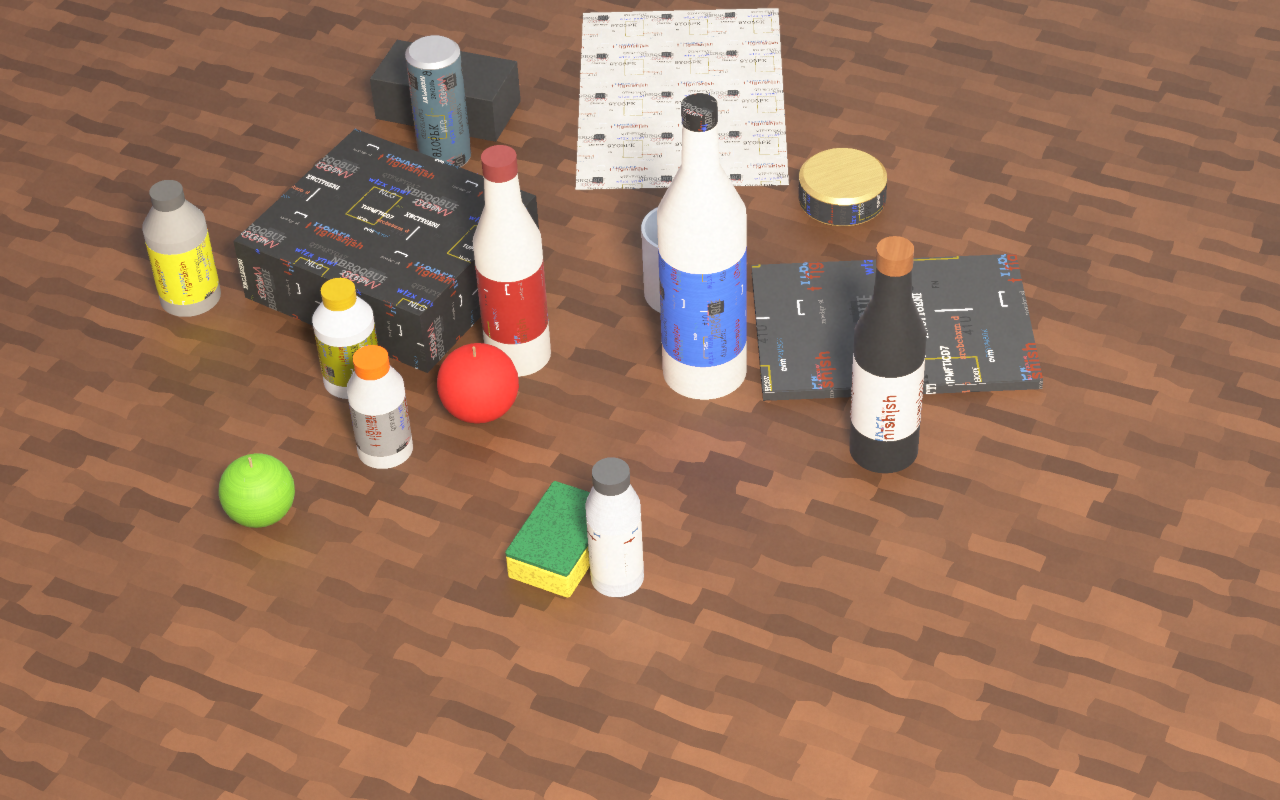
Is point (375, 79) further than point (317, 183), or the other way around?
point (375, 79)

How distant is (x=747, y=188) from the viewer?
2.265 m

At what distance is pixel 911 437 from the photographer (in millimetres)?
1968

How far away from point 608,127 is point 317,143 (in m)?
0.296

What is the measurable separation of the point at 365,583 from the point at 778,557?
345 mm

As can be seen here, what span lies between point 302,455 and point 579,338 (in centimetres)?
28.0

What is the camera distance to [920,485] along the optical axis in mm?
1976

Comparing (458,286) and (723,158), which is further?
(723,158)

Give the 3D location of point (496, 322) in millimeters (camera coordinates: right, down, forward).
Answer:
(-127, -69, 2045)

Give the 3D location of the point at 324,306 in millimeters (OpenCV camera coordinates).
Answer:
(-277, -82, 2021)

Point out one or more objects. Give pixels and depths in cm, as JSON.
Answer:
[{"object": "book", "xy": [949, 304], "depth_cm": 212.0}]

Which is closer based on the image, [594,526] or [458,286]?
[594,526]

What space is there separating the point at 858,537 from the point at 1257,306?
0.472 m

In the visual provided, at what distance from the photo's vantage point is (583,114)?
235.8cm

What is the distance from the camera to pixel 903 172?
227.5 cm

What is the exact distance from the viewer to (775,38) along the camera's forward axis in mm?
2439

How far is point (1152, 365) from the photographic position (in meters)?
2.070

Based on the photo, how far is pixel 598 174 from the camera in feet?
7.507
